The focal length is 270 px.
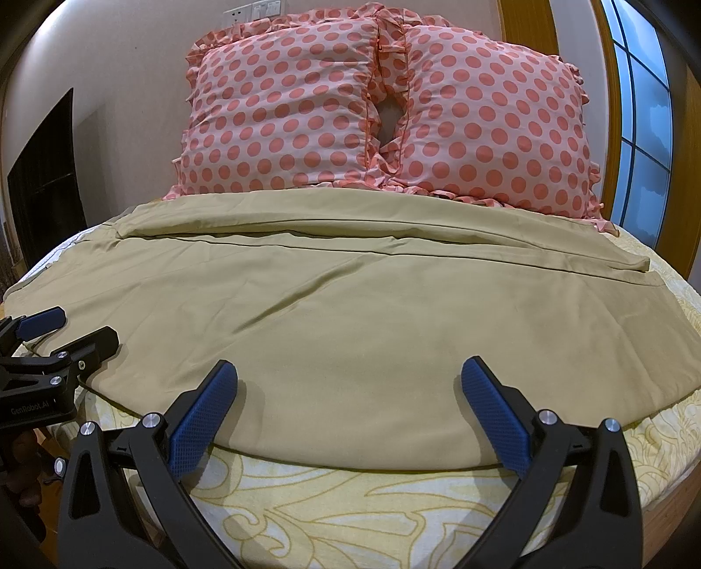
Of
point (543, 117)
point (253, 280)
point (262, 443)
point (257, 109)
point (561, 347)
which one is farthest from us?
point (257, 109)

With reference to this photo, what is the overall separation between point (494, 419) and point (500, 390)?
0.011m

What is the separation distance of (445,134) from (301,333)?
1.312ft

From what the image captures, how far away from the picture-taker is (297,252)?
0.715 feet

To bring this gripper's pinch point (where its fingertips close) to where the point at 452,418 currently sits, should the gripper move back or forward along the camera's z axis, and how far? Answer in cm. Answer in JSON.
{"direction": "back", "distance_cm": 3.7}

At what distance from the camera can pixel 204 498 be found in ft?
0.209

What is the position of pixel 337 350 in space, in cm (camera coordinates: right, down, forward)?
(-0.6, 3.0, 12.6)

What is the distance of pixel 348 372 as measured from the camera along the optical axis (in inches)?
4.54

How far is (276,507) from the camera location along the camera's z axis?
6.6cm

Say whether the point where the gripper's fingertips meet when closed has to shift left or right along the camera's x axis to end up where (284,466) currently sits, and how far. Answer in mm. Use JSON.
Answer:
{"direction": "left", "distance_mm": 25}

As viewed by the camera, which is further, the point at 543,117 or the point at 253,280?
the point at 543,117

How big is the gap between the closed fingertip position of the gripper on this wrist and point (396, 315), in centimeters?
3.9

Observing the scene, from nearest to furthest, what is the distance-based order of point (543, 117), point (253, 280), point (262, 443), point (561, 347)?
point (262, 443) → point (561, 347) → point (253, 280) → point (543, 117)

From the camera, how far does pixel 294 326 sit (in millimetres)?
141

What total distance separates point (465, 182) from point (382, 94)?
0.845 ft

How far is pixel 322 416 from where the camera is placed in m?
0.096

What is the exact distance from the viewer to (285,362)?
4.70 inches

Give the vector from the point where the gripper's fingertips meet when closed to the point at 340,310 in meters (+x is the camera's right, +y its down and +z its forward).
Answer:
(-0.007, -0.024, 0.024)

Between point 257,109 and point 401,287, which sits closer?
point 401,287

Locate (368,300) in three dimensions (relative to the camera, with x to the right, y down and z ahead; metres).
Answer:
(0.011, 0.007, 0.162)

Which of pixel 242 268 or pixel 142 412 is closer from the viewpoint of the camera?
pixel 142 412

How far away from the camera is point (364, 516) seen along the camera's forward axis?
0.212ft

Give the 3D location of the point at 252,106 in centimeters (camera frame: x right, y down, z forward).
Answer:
(-18.3, -34.3, 40.1)

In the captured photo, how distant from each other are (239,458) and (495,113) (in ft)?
1.640

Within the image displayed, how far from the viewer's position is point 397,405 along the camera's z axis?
10.0 centimetres

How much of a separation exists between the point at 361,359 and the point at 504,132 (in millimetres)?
419

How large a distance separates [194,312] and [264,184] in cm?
36.0
